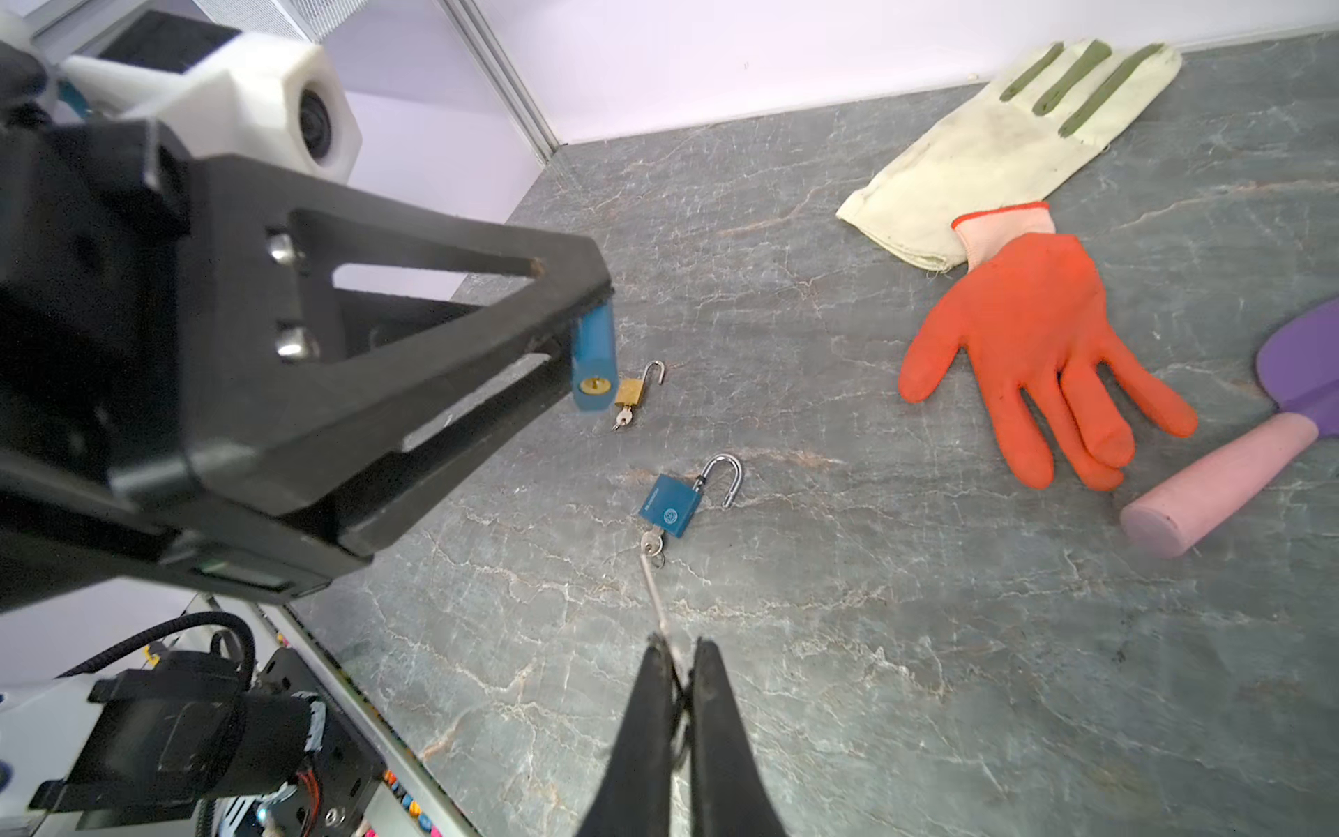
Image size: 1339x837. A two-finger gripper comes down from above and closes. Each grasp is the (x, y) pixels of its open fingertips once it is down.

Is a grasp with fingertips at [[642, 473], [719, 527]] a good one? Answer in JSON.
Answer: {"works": true}

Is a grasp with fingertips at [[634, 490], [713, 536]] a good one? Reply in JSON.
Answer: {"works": true}

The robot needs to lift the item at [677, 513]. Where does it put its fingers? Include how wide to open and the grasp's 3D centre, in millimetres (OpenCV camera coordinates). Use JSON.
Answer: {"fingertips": [[635, 485], [712, 536]], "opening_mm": 81, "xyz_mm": [-4, 77, 362]}

